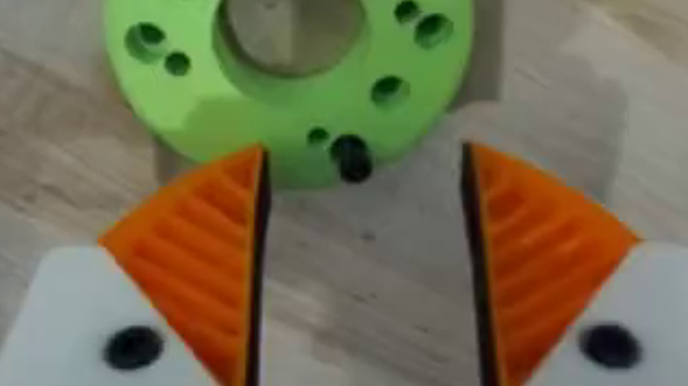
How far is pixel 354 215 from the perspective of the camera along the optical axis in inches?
9.56

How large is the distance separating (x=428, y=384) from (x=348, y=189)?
8.5cm

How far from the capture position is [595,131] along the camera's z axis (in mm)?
233

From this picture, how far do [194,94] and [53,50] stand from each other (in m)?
0.044

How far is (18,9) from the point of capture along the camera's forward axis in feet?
0.666

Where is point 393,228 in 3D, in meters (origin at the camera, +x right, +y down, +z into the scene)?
(0.015, 0.011, 0.246)

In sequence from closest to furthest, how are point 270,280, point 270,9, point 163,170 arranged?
point 270,9 < point 163,170 < point 270,280

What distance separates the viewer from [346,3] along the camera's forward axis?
0.673 feet

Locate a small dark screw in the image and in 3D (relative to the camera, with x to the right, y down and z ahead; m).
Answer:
(350, 159), at (0.002, -0.009, 0.203)

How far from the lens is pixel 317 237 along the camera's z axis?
0.807 feet

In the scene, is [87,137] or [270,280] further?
[270,280]

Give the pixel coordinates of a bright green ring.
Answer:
(289, 27)

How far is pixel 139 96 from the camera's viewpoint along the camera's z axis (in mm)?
196

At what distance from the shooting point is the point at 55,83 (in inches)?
8.43

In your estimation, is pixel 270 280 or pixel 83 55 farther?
pixel 270 280

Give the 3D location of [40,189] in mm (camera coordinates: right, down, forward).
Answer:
(-88, -1, 231)

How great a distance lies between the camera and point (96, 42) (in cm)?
20.9

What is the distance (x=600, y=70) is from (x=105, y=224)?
151 millimetres

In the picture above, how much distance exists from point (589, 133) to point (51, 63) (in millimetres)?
154
